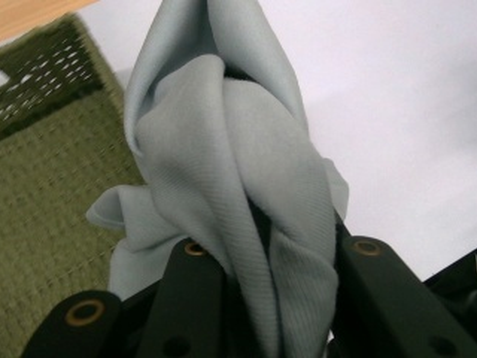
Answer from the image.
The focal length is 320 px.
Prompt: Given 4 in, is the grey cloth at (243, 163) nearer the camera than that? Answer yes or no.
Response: yes

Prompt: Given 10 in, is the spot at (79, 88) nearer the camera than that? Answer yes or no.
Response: no

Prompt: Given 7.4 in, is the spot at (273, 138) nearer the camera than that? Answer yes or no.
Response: yes

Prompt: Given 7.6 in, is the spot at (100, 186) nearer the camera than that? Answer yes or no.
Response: no

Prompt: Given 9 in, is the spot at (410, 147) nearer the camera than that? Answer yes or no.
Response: no

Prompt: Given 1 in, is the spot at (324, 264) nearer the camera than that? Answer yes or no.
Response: no

